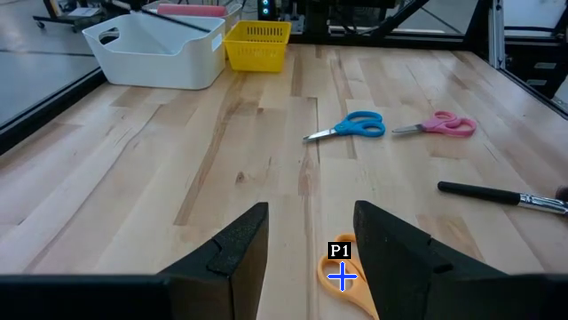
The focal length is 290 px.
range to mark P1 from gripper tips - 135 millimeters
